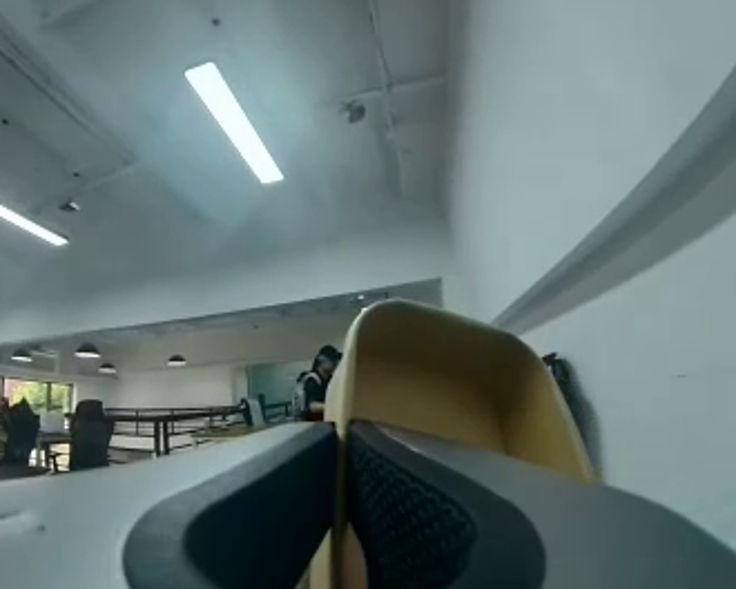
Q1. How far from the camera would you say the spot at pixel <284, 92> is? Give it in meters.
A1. 2.273 meters

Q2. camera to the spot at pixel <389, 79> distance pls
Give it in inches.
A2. 82.3 inches

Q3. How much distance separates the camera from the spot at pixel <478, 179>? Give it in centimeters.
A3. 206.7 centimeters

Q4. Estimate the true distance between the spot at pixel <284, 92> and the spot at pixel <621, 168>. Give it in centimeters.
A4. 236.0 centimeters

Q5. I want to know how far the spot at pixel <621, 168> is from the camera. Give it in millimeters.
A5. 742 millimeters

